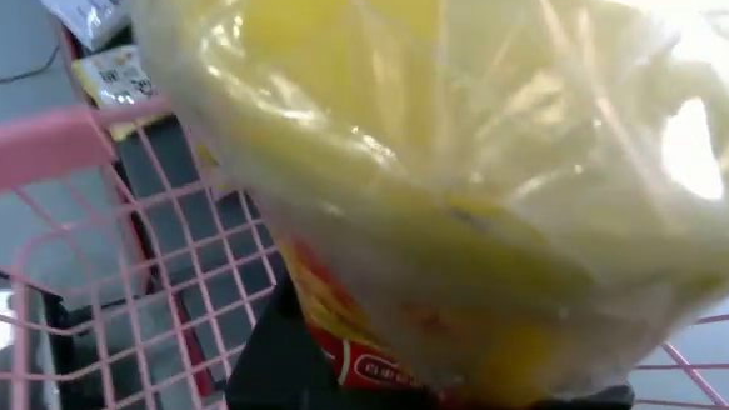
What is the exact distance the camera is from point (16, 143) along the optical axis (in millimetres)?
176

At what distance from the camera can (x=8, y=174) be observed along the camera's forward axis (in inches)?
7.03

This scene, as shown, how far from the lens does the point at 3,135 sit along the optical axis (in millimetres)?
172

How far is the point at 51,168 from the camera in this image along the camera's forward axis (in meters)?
0.187

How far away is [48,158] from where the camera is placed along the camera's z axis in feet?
0.607

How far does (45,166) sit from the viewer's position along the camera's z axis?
0.185 meters
